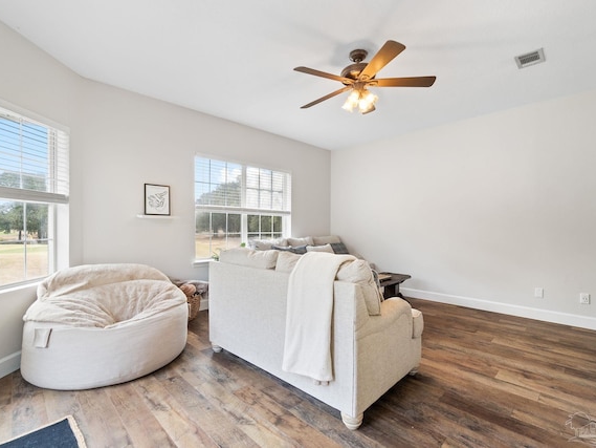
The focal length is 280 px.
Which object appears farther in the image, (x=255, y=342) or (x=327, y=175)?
(x=327, y=175)

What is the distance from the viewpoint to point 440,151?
4409 mm

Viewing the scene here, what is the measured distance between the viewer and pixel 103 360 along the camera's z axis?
2000 millimetres

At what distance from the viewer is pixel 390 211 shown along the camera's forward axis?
4.98 m

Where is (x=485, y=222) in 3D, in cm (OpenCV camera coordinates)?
(260, -2, 404)

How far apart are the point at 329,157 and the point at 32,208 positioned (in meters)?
4.70

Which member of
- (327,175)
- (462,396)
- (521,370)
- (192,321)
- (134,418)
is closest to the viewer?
(134,418)

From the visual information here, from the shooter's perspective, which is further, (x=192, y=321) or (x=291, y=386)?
(x=192, y=321)

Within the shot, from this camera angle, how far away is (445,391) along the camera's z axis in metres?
2.08

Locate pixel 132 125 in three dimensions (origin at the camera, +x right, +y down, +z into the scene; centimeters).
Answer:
(-195, -116, 327)

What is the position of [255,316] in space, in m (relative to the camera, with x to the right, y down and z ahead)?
(-0.34, 0.71, 2.20)

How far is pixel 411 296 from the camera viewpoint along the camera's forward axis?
4.74 metres

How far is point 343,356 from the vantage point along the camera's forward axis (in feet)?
5.40

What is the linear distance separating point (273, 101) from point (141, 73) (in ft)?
4.75

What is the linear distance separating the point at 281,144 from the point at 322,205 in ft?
4.85

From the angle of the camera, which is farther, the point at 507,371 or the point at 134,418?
the point at 507,371

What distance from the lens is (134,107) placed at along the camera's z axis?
10.8 feet

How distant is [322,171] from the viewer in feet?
18.8

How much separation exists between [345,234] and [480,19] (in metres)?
3.91

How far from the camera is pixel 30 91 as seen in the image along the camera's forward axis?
2363 mm

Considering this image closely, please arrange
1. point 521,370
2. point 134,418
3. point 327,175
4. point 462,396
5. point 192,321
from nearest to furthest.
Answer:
point 134,418 < point 462,396 < point 521,370 < point 192,321 < point 327,175

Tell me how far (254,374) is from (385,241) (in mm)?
3480

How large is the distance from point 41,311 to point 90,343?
51 cm
